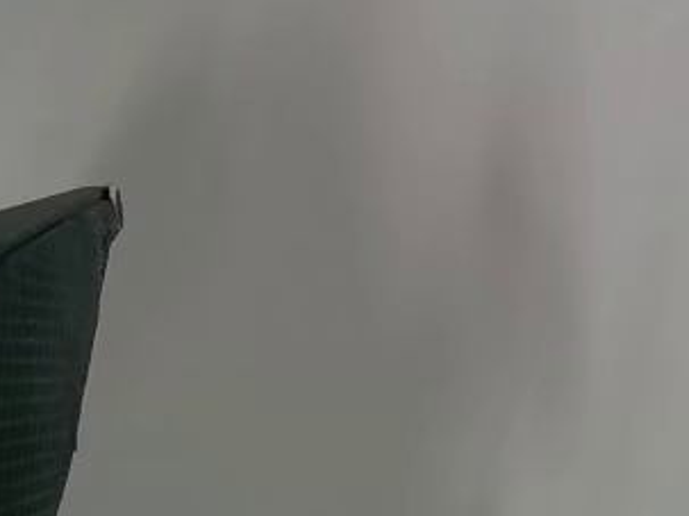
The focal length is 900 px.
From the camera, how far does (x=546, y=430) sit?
16.6cm

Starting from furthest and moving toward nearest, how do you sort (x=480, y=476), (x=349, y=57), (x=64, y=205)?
(x=349, y=57) > (x=480, y=476) > (x=64, y=205)

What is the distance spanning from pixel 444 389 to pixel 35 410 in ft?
0.329

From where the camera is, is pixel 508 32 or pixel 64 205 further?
pixel 508 32

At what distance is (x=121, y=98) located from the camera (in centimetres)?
19.6

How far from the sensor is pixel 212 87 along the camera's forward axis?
202 millimetres

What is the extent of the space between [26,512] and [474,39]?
0.579 ft

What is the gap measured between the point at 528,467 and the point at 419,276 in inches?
1.66

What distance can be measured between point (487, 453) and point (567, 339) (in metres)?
0.030

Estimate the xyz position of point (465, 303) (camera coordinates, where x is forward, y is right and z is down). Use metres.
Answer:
(0.179, 0.024, 0.009)

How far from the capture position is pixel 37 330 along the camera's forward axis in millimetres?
80

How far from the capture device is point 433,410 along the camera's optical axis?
0.543ft

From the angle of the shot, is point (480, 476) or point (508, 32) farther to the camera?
point (508, 32)

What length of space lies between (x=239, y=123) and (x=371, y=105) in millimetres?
31

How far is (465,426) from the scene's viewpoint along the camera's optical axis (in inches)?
6.49

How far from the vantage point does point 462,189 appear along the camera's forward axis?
19.6cm

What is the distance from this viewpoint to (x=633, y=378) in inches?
6.86

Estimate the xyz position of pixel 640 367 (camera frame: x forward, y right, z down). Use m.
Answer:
(0.176, 0.058, 0.021)

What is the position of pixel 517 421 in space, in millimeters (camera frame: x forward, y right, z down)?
(167, 32, 30)

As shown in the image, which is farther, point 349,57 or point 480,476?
point 349,57

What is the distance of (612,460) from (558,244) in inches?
1.85

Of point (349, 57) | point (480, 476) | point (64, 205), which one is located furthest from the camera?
point (349, 57)

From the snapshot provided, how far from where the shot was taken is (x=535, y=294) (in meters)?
0.182
